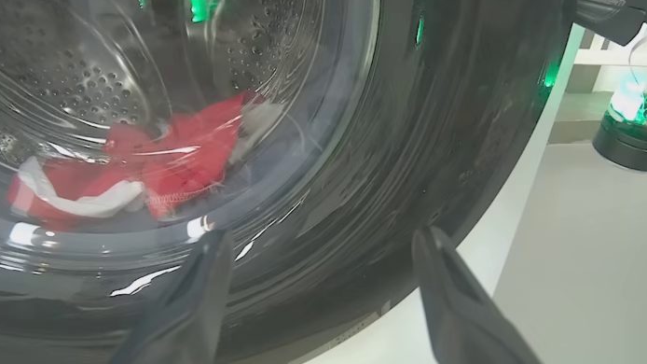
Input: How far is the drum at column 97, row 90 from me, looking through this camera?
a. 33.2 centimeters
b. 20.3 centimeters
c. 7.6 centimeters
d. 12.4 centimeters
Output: a
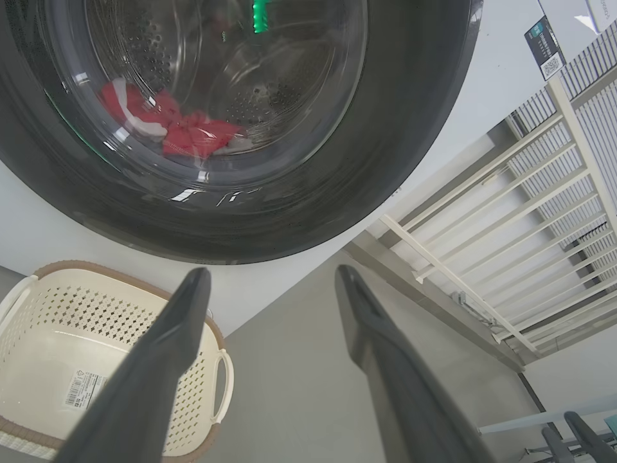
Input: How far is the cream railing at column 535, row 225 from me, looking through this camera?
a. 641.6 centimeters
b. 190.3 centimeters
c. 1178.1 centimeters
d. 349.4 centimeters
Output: b
